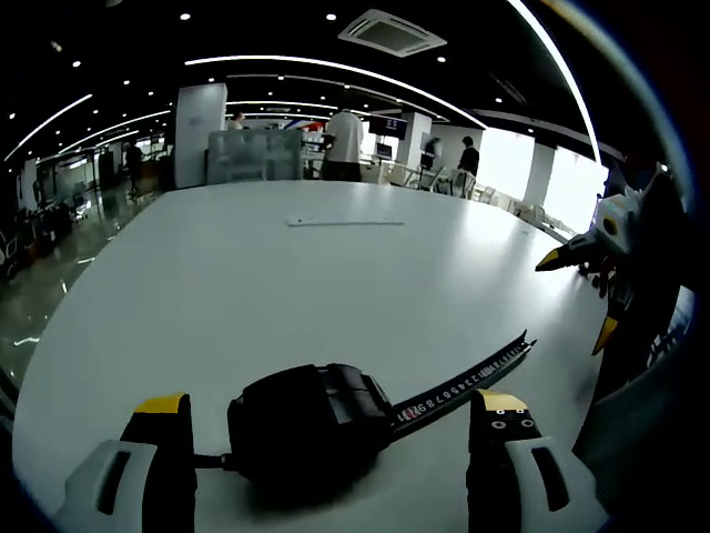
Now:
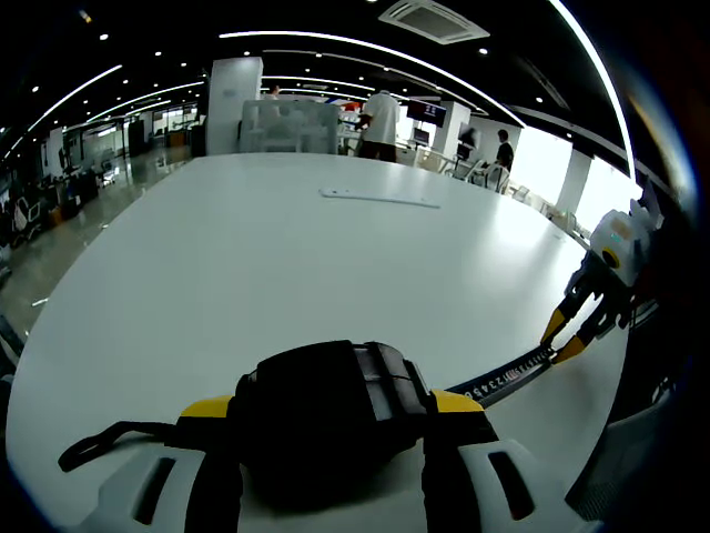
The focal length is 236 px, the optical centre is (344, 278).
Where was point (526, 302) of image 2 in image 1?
[497, 302]
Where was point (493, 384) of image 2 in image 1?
[469, 382]
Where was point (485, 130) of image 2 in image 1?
[447, 137]
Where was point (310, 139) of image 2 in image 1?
[274, 164]
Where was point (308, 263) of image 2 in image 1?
[281, 291]
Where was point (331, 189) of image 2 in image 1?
[297, 217]
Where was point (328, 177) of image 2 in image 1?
[295, 203]
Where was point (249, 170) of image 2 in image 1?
[217, 202]
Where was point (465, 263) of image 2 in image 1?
[433, 273]
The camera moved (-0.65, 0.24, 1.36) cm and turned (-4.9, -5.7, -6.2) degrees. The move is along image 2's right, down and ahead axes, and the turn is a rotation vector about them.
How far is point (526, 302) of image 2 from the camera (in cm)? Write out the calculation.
Match in image 1: (497, 302)
Lens distortion: too large to triangulate
Depth ≈ 26.1 cm
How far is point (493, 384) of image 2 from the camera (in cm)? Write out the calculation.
Match in image 1: (469, 382)
Lens distortion: too large to triangulate
Depth ≈ 15.7 cm
